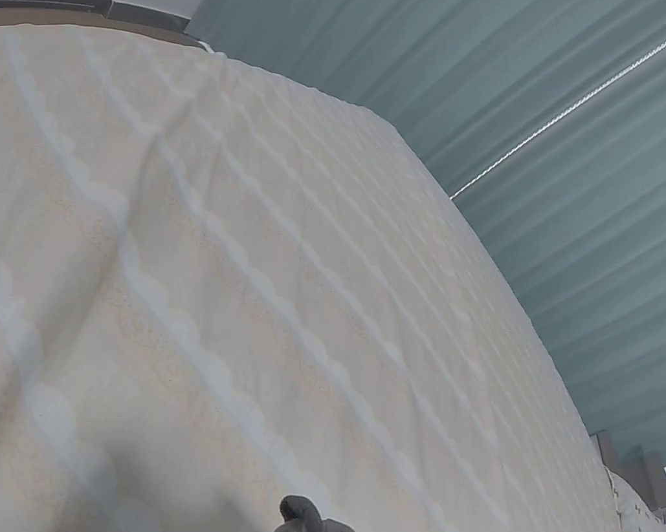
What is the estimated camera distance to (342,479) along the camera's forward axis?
0.176 meters

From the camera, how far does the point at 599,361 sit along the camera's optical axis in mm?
1248

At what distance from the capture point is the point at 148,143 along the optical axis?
0.239 m

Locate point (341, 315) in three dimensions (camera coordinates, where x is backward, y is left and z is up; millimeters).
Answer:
(-275, -7, -40)

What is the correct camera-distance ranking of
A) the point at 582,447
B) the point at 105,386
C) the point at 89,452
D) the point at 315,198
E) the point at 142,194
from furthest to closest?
the point at 582,447, the point at 315,198, the point at 142,194, the point at 105,386, the point at 89,452

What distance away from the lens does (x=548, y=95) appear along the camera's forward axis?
1.143m

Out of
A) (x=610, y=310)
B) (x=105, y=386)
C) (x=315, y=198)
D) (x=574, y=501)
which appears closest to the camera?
(x=105, y=386)

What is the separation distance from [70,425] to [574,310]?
1624mm

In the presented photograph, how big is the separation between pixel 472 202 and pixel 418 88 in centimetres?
52.3

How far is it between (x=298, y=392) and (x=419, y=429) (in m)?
0.129

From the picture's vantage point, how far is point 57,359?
0.376 feet

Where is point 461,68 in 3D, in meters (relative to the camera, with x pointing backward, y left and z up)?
(-1.273, -0.508, 0.816)

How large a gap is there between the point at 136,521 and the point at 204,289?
0.133 m

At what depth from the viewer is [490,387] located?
42.3cm

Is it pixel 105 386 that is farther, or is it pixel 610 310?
pixel 610 310

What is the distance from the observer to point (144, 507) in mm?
101

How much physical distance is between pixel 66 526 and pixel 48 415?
45 millimetres

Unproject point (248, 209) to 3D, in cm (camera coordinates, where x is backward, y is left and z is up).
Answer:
(-28.0, 7.0, 4.9)

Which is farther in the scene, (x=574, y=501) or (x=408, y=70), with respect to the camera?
(x=408, y=70)

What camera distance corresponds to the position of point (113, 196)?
18.0 cm

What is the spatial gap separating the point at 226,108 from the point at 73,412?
0.352 metres

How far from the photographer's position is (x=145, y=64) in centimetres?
31.6

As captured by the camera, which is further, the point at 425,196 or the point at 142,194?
the point at 425,196
